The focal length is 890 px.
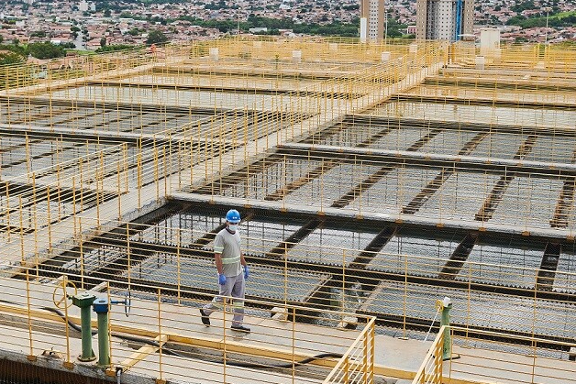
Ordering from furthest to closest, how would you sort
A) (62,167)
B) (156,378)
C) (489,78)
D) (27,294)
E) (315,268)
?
(489,78)
(62,167)
(315,268)
(27,294)
(156,378)

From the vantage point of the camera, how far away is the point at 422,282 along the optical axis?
39.4 ft

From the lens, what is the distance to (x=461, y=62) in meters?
41.2

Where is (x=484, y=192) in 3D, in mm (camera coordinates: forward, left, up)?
(16593, -3615, -10)

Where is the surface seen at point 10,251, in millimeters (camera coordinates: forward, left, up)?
(12069, 3823, -826)

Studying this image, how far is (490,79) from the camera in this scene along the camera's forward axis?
1362 inches

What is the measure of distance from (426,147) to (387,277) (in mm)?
9639

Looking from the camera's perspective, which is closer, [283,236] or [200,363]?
[200,363]

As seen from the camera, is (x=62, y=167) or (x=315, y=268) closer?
(x=315, y=268)

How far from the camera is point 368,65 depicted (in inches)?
1532

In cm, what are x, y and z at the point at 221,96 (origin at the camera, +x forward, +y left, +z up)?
(2929, 221, 317)

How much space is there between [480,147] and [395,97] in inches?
326

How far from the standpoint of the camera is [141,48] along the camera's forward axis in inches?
2167

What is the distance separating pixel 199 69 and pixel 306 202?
71.5ft

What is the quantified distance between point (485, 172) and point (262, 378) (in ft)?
36.6

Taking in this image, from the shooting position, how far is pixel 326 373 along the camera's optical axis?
843 centimetres

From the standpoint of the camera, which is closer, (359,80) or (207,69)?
(359,80)

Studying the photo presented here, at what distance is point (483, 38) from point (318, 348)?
38.4 metres

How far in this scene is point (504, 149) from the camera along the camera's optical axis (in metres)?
21.4

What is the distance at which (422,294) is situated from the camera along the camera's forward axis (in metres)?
11.7

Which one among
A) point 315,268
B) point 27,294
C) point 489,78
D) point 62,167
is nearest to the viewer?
point 27,294

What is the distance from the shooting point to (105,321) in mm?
8258

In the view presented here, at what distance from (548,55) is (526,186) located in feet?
76.0
